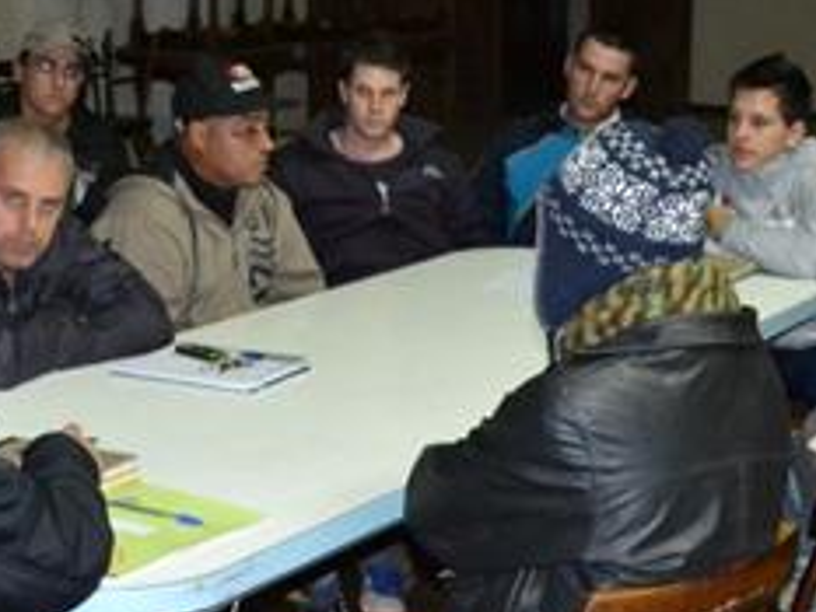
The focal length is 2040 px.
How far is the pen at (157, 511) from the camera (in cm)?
261.3
